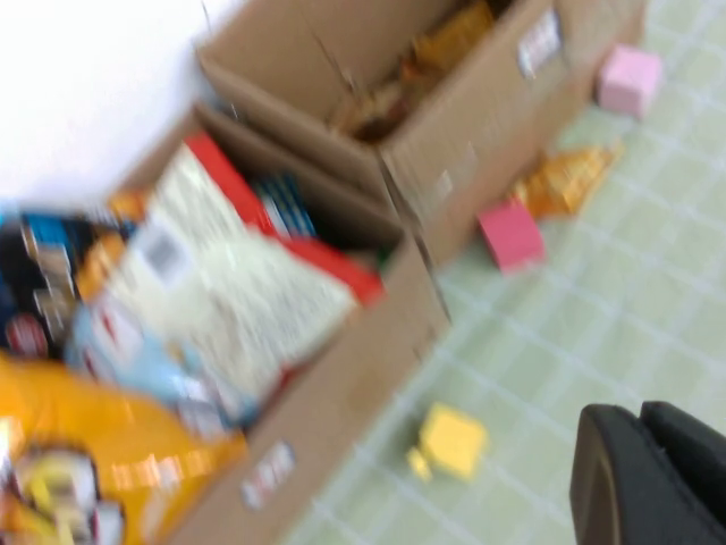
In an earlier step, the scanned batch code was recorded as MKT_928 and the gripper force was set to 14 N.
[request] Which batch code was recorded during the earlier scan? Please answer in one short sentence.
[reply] The recorded batch code was MKT_928.
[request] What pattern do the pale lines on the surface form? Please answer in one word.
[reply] Grid
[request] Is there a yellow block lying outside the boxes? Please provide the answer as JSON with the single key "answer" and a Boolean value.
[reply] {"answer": true}
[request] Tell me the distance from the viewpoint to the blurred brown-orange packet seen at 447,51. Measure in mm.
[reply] 577 mm.
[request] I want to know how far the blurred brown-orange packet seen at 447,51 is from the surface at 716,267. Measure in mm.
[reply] 273 mm.
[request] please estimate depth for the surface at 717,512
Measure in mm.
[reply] 86 mm.
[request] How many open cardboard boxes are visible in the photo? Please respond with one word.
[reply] Two
